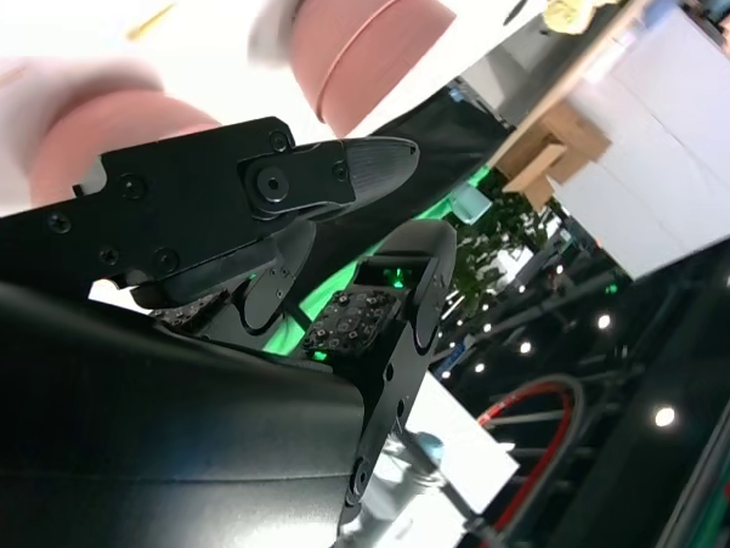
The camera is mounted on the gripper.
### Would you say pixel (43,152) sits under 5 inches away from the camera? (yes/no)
No.

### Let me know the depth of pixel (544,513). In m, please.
Looks like 3.540 metres.

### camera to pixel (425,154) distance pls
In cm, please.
It's roughly 110.4 centimetres from the lens.

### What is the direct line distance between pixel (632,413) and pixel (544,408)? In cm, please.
Around 94.9 centimetres.

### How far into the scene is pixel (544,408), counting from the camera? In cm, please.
About 440.3 centimetres.

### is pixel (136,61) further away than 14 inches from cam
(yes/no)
No.

